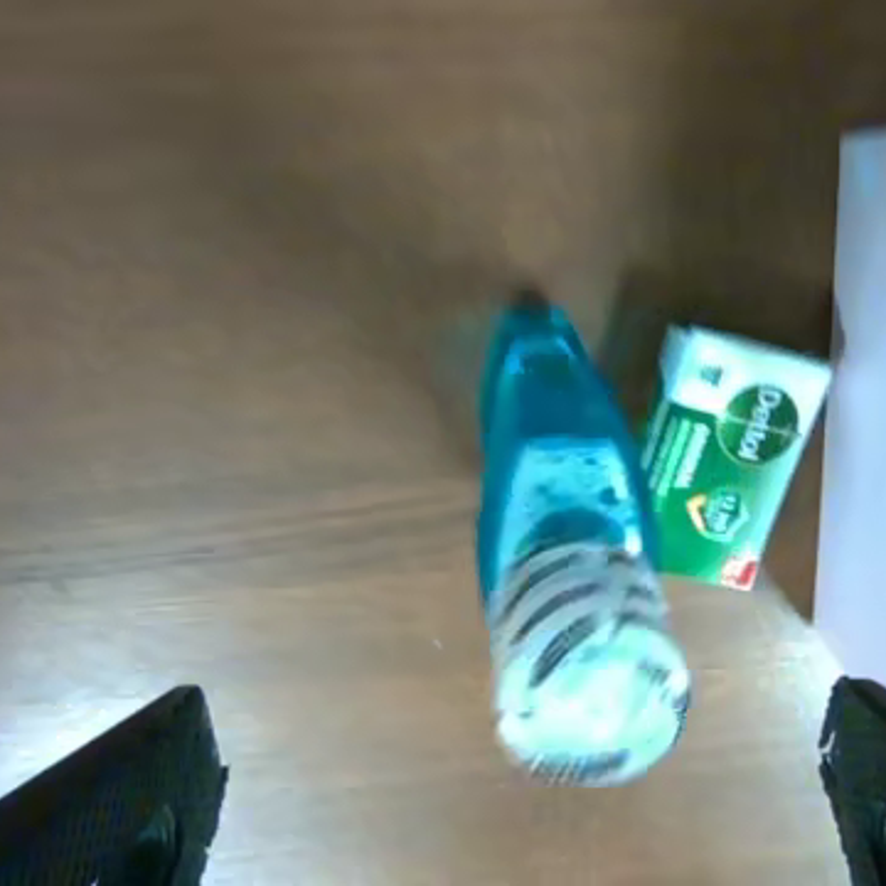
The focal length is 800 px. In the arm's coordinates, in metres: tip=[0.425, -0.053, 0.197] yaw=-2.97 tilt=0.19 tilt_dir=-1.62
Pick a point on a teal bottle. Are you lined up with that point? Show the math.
Teal bottle: pixel (567, 579)
Spot straight below the gripper: (515, 544)
Gap right in the picture ≈ 0.009 m
Gap up in the picture ≈ -0.002 m
Picture right, in the arm's axes = (cos(yaw), sin(yaw)) = (cos(-2.97), sin(-2.97)) = (-0.985, -0.171)
Picture up, in the arm's axes = (-sin(yaw), cos(yaw)) = (0.171, -0.985)
Move = gap right · picture right + gap up · picture up = 0.009 · (-0.985, -0.171) + (-0.002) · (0.171, -0.985) = (-0.009, 0.000) m
Target = tip + move = (0.425, -0.053) + (-0.009, 0.000) = (0.416, -0.053) m
Length of the move = √((-0.009)² + 0.000²) = 0.009 m
Lined up (within 0.02 m)? 0.009 < 0.02, so yes
